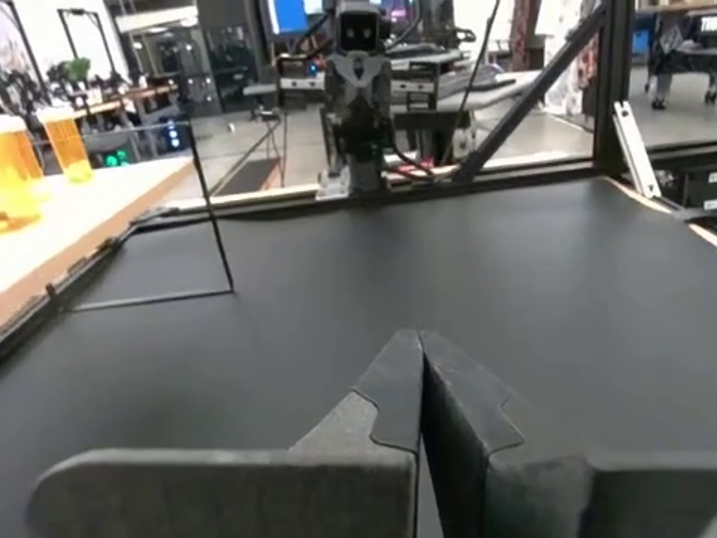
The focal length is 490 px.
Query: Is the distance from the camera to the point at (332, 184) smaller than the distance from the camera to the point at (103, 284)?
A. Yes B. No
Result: B
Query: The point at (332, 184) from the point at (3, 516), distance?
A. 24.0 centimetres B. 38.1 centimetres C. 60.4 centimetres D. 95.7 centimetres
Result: C
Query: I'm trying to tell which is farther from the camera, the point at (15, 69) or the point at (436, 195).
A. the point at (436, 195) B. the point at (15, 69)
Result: B
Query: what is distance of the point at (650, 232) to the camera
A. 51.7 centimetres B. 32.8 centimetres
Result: A
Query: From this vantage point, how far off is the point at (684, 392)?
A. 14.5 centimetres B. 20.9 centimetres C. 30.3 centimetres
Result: C
